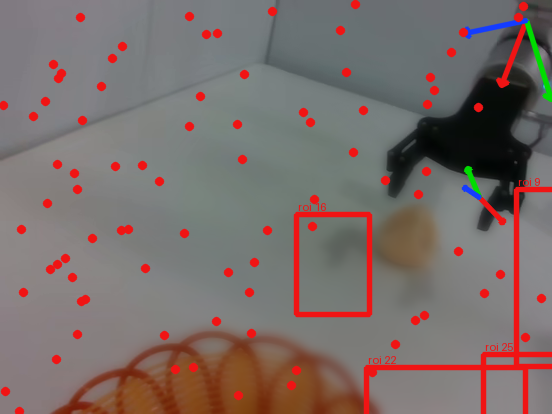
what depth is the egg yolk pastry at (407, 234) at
Approximately 444 millimetres
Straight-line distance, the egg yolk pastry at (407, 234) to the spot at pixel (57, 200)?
Approximately 285 millimetres
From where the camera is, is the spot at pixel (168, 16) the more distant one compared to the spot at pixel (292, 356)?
Yep
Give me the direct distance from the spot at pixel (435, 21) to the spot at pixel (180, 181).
Approximately 498 millimetres
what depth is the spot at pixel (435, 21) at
Approximately 769 millimetres
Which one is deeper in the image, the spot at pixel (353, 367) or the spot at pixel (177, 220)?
The spot at pixel (177, 220)
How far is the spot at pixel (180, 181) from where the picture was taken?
Approximately 482 millimetres
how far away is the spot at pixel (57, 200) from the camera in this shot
Approximately 413 millimetres
